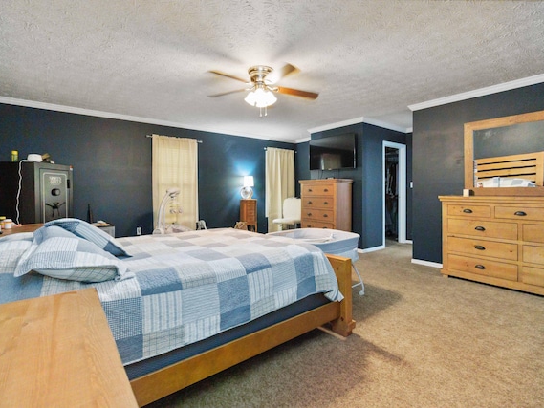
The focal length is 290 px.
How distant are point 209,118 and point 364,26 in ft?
10.6

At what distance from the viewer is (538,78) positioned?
10.3 ft

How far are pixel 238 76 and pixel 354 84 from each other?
1350 mm

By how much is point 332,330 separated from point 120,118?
4.48 m

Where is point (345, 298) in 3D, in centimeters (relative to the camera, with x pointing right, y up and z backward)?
(55, -70, -212)

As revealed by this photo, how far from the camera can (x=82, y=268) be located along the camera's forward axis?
1228 millimetres

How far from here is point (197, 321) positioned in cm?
143

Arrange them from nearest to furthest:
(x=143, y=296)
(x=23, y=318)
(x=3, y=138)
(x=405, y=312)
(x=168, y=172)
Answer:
(x=23, y=318)
(x=143, y=296)
(x=405, y=312)
(x=3, y=138)
(x=168, y=172)

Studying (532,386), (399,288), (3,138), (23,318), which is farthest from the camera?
(3,138)

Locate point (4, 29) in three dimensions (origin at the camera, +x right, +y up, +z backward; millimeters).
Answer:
(-2042, 1335, -2230)

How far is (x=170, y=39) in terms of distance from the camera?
239 centimetres

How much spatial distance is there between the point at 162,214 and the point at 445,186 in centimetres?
425

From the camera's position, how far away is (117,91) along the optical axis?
3.56m

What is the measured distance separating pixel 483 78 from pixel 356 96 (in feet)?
4.58

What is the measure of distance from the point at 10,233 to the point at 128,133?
275 centimetres

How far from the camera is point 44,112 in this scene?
13.4 ft

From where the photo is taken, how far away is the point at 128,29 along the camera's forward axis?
2245 millimetres

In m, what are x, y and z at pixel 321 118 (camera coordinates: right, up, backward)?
(0.86, 1.48, -4.95)

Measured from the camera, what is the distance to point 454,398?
1475mm

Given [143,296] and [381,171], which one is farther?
[381,171]

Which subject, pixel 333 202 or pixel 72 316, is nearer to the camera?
pixel 72 316

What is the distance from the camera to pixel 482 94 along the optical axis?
3588 mm

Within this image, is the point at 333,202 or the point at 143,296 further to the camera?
the point at 333,202
